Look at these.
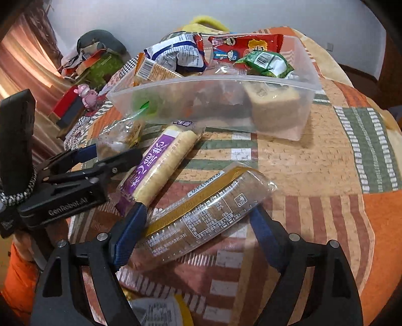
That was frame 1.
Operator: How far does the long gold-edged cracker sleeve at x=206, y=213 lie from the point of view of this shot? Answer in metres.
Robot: 0.100
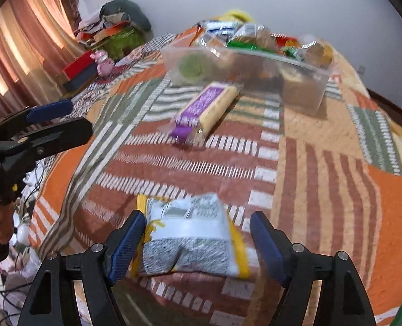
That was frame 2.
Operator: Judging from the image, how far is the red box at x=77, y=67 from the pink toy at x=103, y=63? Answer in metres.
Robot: 0.185
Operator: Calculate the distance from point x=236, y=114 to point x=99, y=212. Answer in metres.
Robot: 0.180
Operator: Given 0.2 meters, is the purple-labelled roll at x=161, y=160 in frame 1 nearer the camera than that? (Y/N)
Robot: Y
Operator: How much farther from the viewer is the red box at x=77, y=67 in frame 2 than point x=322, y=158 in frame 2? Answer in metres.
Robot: 0.606
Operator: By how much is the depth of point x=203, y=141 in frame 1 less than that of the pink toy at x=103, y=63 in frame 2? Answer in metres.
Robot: 0.640
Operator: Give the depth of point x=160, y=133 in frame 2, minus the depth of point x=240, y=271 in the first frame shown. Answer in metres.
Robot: 0.100
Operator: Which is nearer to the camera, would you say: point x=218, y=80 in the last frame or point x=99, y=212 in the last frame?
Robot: point x=99, y=212 in the last frame
